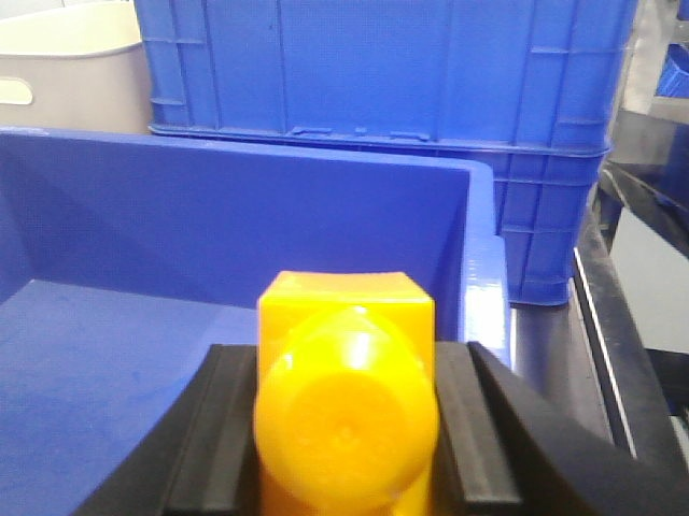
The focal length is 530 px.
Can you tell how far point <125, 234> is from the camera (inches)? Round it.
Answer: 20 inches
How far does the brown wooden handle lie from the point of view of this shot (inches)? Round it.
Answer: This image doesn't seem to have a brown wooden handle in it.
Is there a yellow block in this image? Return a boolean.
Answer: true
